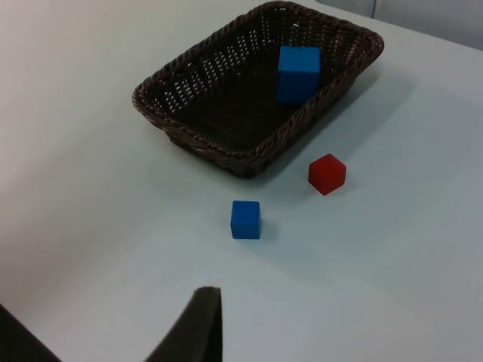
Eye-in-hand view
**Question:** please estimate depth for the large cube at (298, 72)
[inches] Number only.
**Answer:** 22.0

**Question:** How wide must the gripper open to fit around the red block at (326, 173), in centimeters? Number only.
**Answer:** 4.1

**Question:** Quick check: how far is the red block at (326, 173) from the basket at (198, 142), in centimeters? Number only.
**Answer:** 14.2

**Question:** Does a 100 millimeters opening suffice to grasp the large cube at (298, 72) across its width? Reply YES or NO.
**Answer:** YES

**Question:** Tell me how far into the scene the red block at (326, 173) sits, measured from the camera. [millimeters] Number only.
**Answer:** 497

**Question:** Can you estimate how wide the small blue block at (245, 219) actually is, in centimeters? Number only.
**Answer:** 3.0

